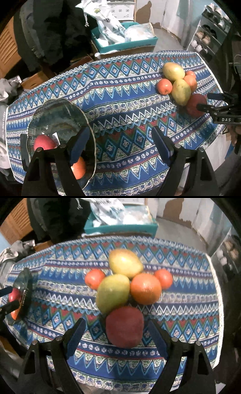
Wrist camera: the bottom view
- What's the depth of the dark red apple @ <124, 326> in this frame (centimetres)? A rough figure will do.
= 12
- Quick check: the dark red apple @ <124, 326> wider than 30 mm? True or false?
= True.
